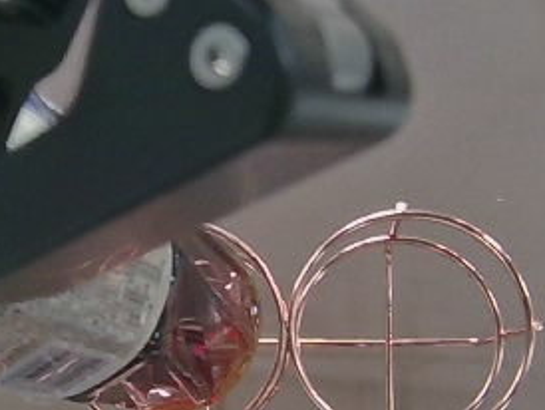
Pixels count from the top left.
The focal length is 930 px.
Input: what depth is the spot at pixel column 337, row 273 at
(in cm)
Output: about 47.2 cm
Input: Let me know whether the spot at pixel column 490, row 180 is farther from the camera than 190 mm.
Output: yes
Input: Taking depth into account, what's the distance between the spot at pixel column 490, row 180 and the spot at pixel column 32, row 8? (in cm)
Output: about 38.8 cm
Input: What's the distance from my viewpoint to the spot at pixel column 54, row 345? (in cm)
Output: about 19.2 cm
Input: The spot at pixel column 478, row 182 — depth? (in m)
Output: about 0.482 m
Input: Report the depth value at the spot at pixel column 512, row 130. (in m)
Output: about 0.488 m
